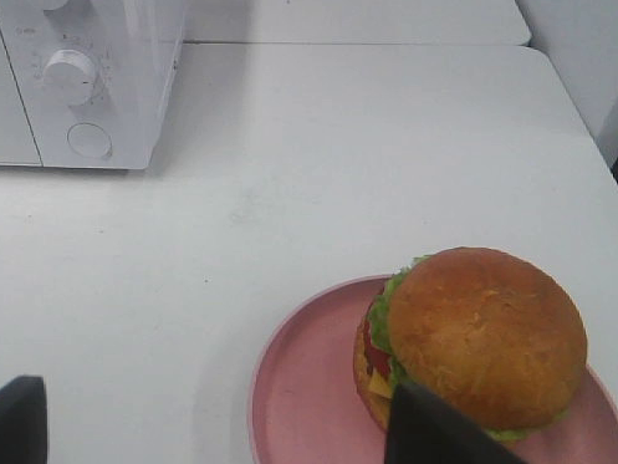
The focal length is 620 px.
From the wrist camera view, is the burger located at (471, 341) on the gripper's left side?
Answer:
no
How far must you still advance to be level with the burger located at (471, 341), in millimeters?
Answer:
170 millimeters
